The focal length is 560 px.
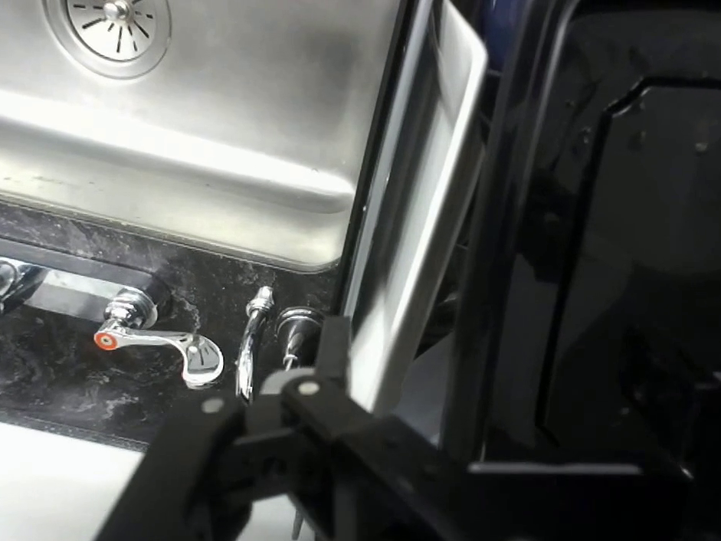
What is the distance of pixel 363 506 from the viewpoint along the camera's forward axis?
9.8 centimetres

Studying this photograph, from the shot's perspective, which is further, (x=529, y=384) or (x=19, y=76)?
(x=19, y=76)

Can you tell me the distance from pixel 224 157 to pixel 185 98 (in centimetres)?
6.6

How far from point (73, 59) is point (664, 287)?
55.7 cm

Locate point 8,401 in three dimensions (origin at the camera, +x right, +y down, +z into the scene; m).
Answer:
(-0.283, 0.105, 0.465)

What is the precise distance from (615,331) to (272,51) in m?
0.42

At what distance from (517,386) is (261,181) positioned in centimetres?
39.6

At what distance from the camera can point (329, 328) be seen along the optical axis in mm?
151

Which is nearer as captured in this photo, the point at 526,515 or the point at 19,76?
the point at 526,515

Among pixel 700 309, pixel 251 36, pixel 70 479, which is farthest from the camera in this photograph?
pixel 251 36

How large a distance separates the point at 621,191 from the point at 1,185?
49.2 cm

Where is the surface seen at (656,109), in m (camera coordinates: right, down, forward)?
(0.090, -0.049, 0.167)

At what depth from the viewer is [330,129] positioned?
543mm

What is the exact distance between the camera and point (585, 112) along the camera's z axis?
169mm

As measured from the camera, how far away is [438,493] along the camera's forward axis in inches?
3.15

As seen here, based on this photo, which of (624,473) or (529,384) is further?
(529,384)

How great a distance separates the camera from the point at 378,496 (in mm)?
87

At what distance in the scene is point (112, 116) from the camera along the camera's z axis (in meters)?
0.56

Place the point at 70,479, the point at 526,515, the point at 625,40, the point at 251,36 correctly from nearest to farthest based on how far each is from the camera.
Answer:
the point at 526,515
the point at 625,40
the point at 70,479
the point at 251,36

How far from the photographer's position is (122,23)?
0.52 m

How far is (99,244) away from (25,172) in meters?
0.11

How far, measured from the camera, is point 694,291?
0.19 m

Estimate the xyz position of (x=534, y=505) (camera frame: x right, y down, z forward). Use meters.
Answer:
(0.026, 0.035, 0.083)
